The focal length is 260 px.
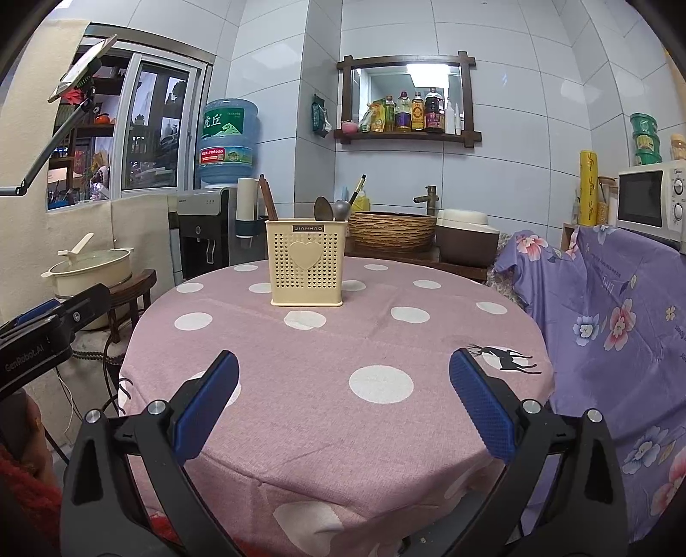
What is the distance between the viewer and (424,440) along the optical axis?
7.52 inches

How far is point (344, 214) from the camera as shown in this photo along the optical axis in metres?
0.469

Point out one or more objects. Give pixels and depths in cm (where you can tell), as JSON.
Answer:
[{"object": "woven basin", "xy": [392, 229], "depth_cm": 94.5}, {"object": "purple floral cover", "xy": [609, 321]}, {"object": "cream electric pot", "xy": [92, 268]}, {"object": "microwave", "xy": [652, 199]}, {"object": "pink polka-dot cloth", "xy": [343, 343], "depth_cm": 35.9}, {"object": "cream perforated utensil holder", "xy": [307, 268], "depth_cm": 46.0}]

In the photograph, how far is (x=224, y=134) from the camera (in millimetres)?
896

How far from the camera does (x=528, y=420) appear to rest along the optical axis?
0.055 metres

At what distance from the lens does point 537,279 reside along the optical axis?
693 millimetres

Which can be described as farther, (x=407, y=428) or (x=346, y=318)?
(x=346, y=318)

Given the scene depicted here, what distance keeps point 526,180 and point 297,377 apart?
1366 millimetres

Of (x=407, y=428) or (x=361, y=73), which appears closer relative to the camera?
(x=407, y=428)

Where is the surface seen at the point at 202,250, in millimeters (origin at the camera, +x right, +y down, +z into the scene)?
(-628, -117, 1051)

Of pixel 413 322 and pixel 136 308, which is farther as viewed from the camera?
pixel 136 308

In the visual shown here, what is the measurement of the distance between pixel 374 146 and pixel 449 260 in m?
0.798

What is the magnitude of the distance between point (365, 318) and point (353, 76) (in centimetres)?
144.6

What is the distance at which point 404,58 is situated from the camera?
1037 mm

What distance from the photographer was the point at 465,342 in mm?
359

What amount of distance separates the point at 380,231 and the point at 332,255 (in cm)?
54.4

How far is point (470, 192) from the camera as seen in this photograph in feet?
3.830

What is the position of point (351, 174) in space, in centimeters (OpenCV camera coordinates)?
(4.3, -56.4, 137.7)
